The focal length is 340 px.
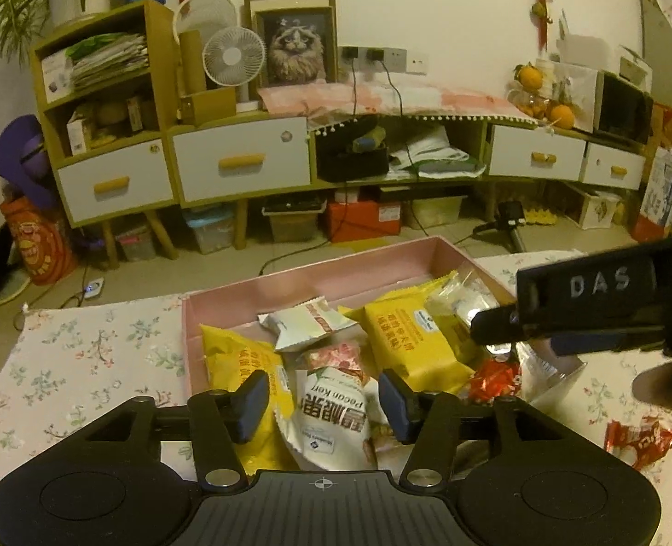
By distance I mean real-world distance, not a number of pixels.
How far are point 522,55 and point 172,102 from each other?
1322 millimetres

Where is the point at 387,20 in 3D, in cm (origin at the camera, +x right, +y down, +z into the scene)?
(18.5, -88.3, 95.6)

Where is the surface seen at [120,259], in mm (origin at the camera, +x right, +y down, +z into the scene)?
(-748, -56, 1029)

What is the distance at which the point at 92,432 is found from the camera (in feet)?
0.21

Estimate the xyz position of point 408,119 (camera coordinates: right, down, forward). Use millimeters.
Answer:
(225, -479, 983)

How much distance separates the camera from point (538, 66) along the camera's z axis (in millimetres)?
1038

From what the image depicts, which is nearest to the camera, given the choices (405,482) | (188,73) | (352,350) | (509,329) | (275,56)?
(405,482)

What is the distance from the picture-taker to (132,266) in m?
1.01

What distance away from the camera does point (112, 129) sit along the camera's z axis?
2.763 feet

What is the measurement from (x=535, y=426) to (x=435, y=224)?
1129 mm

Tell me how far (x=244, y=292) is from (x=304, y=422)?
0.538 feet

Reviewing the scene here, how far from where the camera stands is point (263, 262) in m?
1.01

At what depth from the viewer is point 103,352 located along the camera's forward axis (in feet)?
0.90

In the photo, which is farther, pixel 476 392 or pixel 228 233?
pixel 228 233

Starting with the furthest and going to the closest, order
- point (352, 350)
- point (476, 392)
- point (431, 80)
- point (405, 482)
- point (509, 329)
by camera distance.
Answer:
point (431, 80) > point (352, 350) > point (476, 392) > point (509, 329) > point (405, 482)

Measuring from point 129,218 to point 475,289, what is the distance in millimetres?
1044

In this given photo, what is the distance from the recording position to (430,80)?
3.629 ft

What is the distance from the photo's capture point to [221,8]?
2.649 ft

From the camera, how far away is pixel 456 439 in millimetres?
72

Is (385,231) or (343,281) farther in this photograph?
(385,231)

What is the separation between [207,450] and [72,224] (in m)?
1.15

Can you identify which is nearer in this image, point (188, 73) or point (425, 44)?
point (188, 73)

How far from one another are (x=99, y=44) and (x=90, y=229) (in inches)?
23.81
